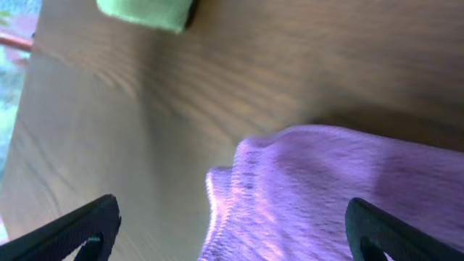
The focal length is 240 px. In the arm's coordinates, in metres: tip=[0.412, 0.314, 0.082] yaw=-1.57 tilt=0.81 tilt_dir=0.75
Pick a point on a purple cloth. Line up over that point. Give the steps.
Purple cloth: pixel (315, 166)
Going straight down, the gripper lands at: (275, 201)
Offset right in the image ~ 0.021 m
Offset up in the image ~ 0.020 m
Image right, in the arm's axes = (cos(yaw), sin(yaw)) = (cos(-1.57), sin(-1.57)) = (0.001, -1.000)
Image up, in the arm's axes = (-sin(yaw), cos(yaw)) = (1.000, 0.001)
Move = offset right * image right + offset up * image up = 0.021 * (0.001, -1.000) + 0.020 * (1.000, 0.001) = (0.020, -0.021) m
Goal = tip + move = (0.412, 0.314) + (0.020, -0.021) = (0.432, 0.293) m
Distance to move = sqrt(0.020**2 + (-0.021)**2) = 0.029 m
Already lined up (within 0.02 m)? 0.029 >= 0.02, so no
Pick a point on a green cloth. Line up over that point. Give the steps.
Green cloth: pixel (160, 14)
Going straight down, the gripper lands at: (275, 201)
Offset right in the image ~ -0.144 m
Offset up in the image ~ 0.180 m
Image right, in the arm's axes = (cos(yaw), sin(yaw)) = (cos(-1.57), sin(-1.57)) = (0.001, -1.000)
Image up, in the arm's axes = (-sin(yaw), cos(yaw)) = (1.000, 0.001)
Move = offset right * image right + offset up * image up = -0.144 * (0.001, -1.000) + 0.180 * (1.000, 0.001) = (0.180, 0.144) m
Goal = tip + move = (0.412, 0.314) + (0.180, 0.144) = (0.592, 0.458) m
Distance to move = sqrt(0.180**2 + 0.144**2) = 0.231 m
Already lined up (within 0.02 m)? 0.231 >= 0.02, so no
